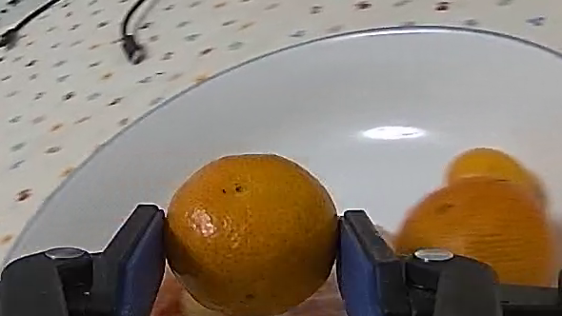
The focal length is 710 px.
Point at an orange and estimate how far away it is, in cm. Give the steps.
Position in the image: (252, 229)
Edges: (167, 237), (336, 237)
Size in the image = 336 - 167 = 169 px
Actual size ~ 3.2 cm
Distance = focal length * actual size / size in the image = 710 * 3.2 / 169 = 13.4 cm
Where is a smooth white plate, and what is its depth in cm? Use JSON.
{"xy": [374, 108], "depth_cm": 25.2}
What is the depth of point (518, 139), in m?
0.214
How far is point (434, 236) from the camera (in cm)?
17.0
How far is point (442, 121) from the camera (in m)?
0.237
